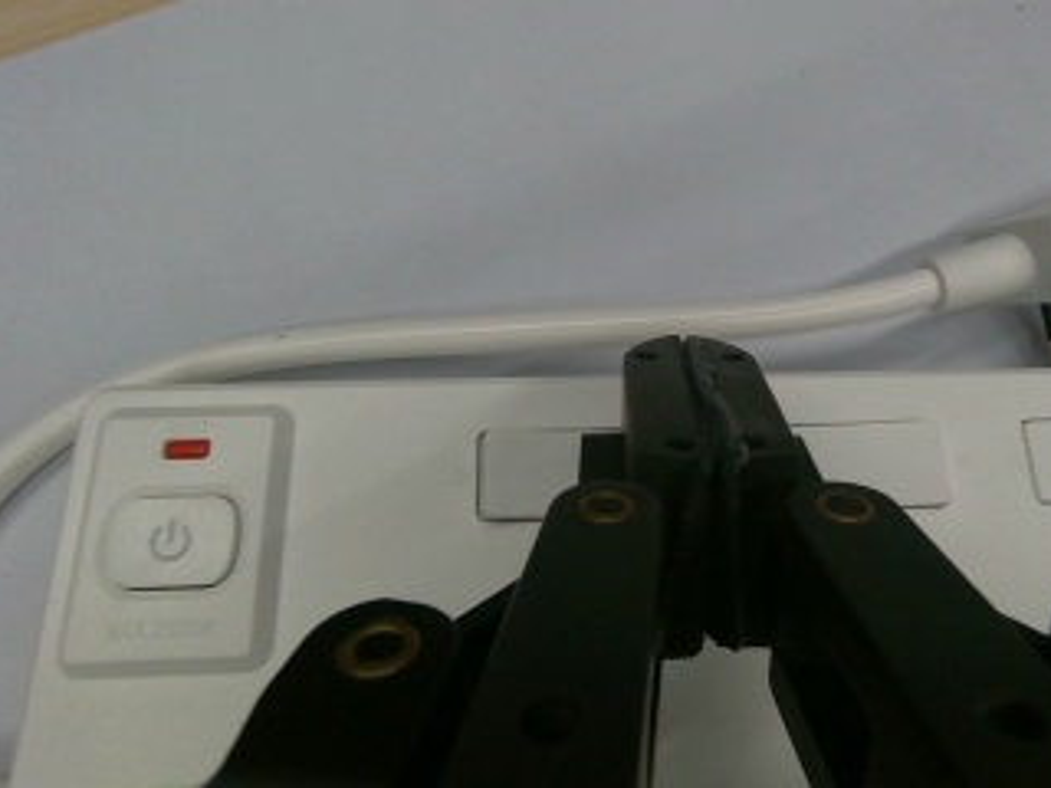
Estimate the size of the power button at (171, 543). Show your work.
True size: about 1.8 cm
Edge pixels: (106, 543), (234, 543)
Size in pixels = 234 - 106 = 128 px
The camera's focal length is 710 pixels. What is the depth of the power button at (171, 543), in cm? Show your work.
Distance from the camera = focal length * true size / size in pixels = 710 * 1.8 / 128 = 10.0 cm
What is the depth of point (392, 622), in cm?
6.1
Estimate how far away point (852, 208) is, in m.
0.156
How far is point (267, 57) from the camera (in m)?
0.160
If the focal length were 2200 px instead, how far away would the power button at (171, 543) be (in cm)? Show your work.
Distance from the camera = focal length * true size / size in pixels = 2200 * 1.8 / 128 = 30.9 cm
